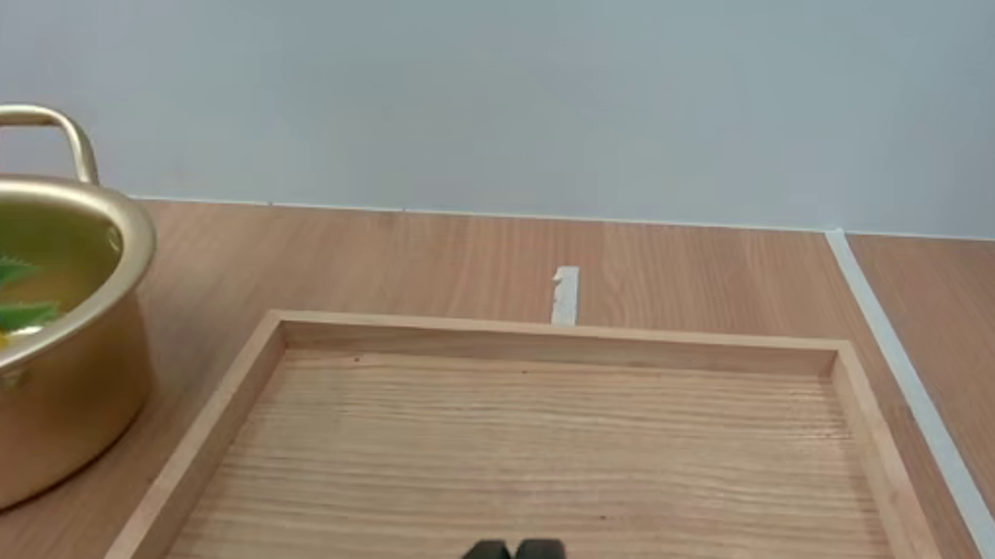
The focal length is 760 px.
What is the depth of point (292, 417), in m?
0.302
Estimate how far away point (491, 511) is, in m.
0.270
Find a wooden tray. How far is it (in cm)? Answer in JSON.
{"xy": [562, 346], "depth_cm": 33.4}
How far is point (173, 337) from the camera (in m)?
0.355
